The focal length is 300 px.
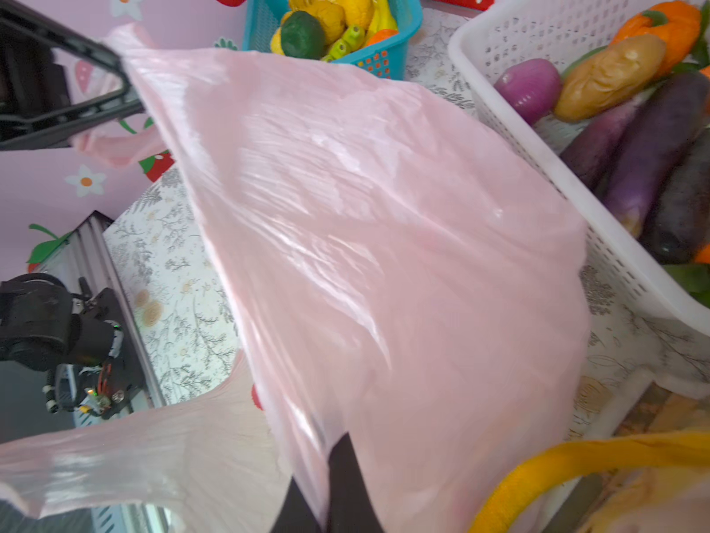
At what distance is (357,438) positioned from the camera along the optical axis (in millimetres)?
103

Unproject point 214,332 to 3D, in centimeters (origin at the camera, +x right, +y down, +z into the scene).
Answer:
(-19.5, 8.4, 39.6)

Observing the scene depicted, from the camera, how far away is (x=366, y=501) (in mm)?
63

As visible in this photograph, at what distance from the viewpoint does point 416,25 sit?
361mm

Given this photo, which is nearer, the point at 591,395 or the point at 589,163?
the point at 591,395

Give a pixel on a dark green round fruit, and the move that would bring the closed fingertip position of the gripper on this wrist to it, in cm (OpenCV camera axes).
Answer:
[302, 34], offset (-7.1, -37.7, 34.5)

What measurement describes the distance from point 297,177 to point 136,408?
1.438 feet

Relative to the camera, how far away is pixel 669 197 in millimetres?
280

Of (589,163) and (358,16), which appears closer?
(589,163)

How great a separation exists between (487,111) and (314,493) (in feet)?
1.248

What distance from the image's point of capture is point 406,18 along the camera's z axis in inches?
15.59

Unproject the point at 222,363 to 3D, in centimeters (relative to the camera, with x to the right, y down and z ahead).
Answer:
(-17.3, 11.8, 37.6)

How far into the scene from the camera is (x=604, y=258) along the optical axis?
0.259 metres

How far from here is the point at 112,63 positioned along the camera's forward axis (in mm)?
134

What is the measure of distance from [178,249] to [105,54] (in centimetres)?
39.3

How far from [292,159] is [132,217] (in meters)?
0.588

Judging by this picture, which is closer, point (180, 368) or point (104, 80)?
point (104, 80)

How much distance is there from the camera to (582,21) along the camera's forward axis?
36.3 cm
